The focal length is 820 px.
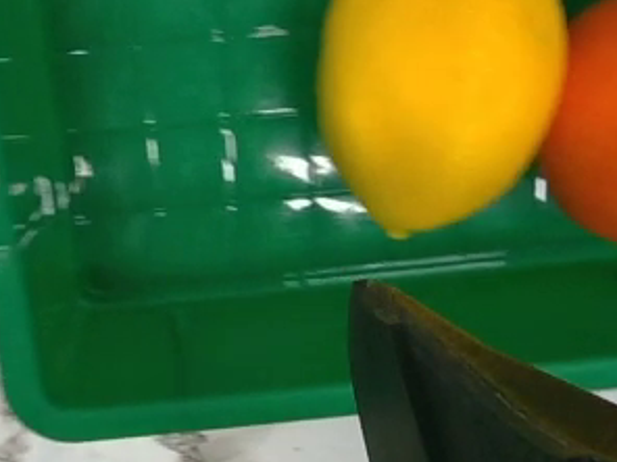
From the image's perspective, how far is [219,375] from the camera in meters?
0.24

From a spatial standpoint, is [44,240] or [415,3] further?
[44,240]

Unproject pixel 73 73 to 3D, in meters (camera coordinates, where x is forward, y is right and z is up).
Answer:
(0.248, -0.074, 0.050)

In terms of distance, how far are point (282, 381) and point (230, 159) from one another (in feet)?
0.25

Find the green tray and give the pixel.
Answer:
(1, 113)

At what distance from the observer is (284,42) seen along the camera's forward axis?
25.8cm

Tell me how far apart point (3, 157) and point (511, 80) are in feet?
0.42

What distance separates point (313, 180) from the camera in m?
0.28

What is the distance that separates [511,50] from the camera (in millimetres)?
211

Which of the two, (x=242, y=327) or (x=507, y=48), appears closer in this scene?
(x=507, y=48)

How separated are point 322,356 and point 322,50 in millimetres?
90

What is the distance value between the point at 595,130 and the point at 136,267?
0.480ft

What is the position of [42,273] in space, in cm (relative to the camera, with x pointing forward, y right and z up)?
(22.8, -7.7, -1.2)

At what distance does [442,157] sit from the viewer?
0.21 metres

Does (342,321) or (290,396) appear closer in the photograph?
(290,396)

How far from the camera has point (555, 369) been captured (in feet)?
0.81

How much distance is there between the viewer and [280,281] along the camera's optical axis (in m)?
0.28

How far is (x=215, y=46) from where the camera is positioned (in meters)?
0.25
